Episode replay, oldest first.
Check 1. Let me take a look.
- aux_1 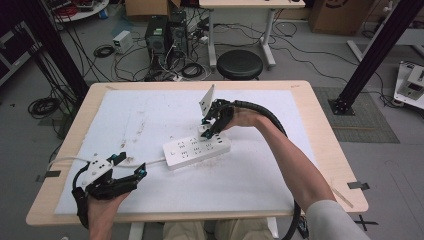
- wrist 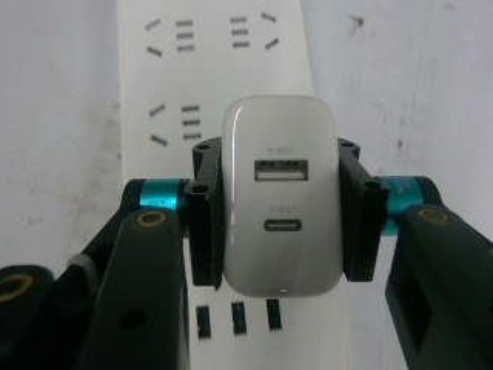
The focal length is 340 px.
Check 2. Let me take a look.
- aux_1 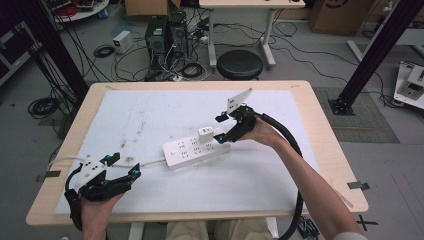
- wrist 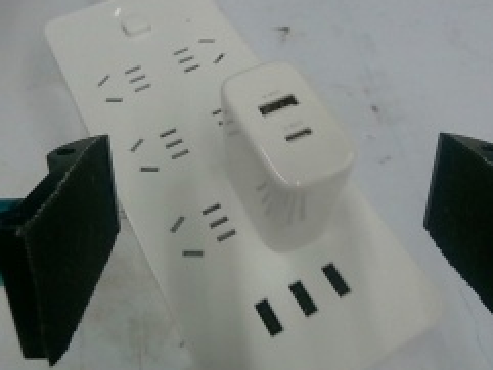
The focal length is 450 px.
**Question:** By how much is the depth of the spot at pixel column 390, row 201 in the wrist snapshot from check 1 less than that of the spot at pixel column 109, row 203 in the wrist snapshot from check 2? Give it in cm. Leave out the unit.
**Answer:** 2.1

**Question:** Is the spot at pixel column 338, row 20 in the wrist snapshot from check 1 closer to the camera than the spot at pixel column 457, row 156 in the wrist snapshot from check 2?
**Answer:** No

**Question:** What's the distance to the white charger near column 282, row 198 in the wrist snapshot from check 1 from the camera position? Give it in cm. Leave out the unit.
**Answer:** 9.6

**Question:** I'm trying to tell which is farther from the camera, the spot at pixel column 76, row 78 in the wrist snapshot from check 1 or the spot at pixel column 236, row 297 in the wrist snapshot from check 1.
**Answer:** spot at pixel column 76, row 78 in the wrist snapshot from check 1

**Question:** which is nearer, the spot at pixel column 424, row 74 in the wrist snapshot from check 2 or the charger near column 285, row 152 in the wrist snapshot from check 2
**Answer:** charger near column 285, row 152 in the wrist snapshot from check 2

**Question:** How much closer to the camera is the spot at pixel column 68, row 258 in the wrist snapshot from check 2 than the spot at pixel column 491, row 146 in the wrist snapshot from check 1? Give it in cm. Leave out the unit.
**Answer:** 9.6

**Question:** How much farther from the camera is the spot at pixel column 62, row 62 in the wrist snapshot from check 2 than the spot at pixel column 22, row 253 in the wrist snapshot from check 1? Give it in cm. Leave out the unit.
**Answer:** 5.2

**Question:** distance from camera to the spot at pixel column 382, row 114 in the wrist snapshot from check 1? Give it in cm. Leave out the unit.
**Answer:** 18.3

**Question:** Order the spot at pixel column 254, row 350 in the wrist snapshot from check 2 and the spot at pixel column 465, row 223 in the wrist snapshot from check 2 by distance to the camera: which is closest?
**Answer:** spot at pixel column 465, row 223 in the wrist snapshot from check 2

